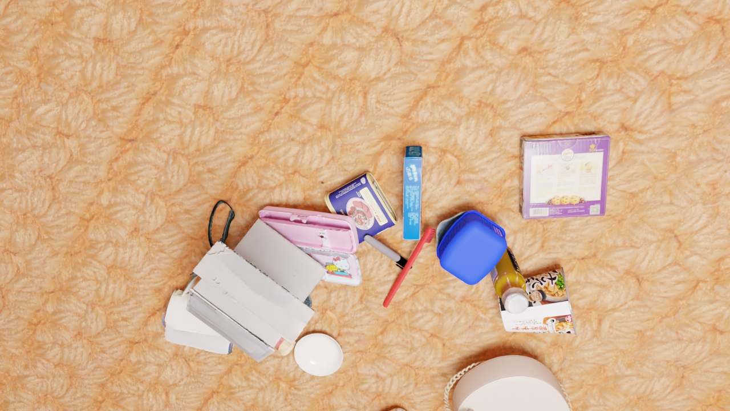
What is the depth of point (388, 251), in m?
0.985
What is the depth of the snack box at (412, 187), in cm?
93.9
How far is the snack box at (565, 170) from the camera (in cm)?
92.6
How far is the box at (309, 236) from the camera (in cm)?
99.1
